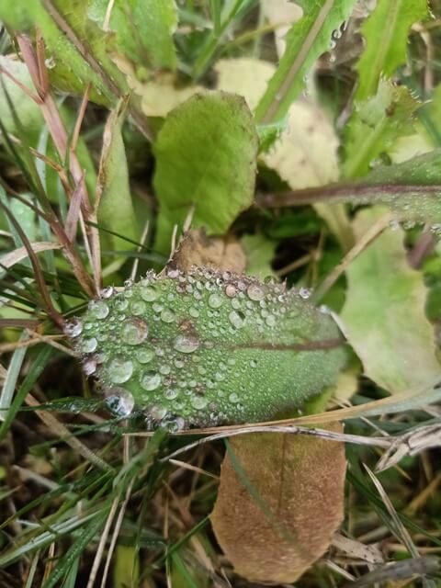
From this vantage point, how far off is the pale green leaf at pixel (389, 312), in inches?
8.3
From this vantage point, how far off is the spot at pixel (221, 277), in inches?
7.3
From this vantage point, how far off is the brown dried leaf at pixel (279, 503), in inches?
7.4
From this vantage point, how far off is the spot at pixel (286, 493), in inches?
7.5
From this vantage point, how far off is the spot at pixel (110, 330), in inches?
6.9
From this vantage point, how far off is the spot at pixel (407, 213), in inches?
7.7
